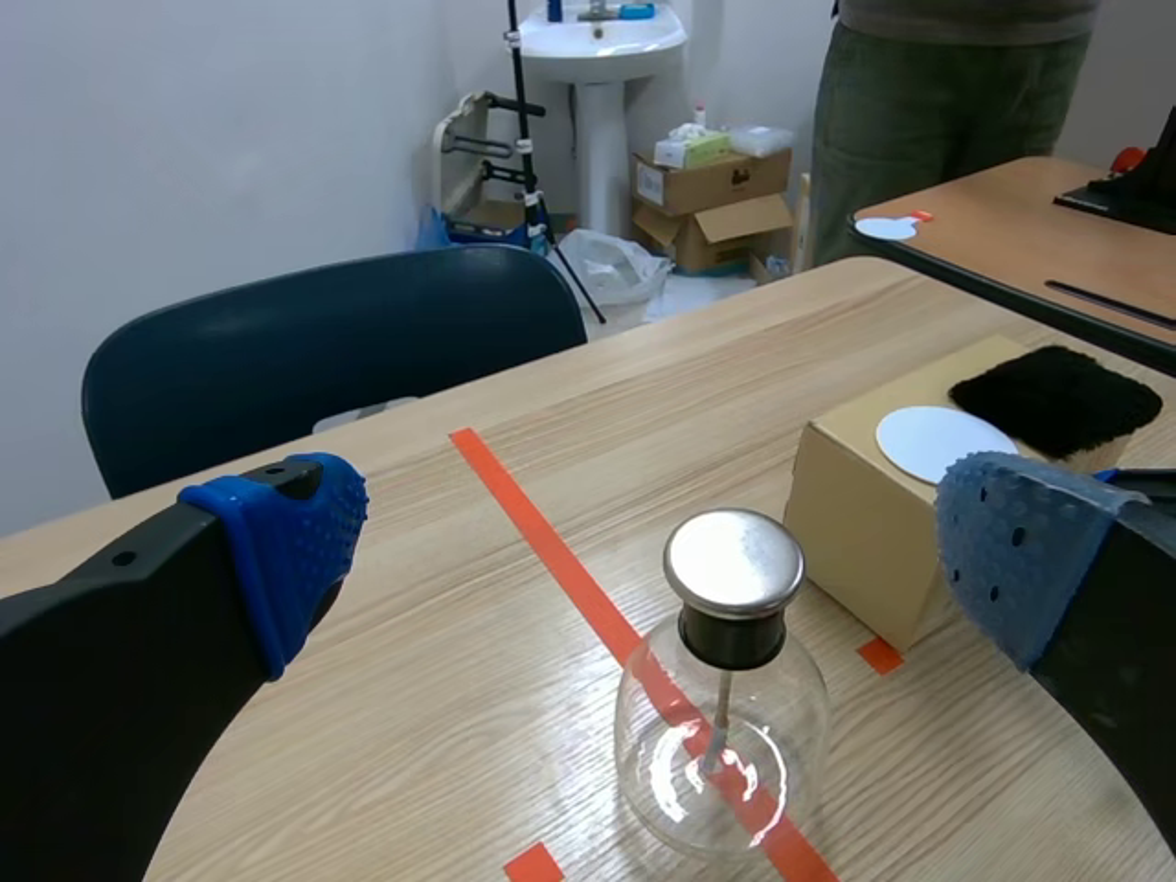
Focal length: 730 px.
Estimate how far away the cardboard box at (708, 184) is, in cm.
234.2
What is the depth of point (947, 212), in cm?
87.4
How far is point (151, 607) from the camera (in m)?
0.072
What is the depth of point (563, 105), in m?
2.429
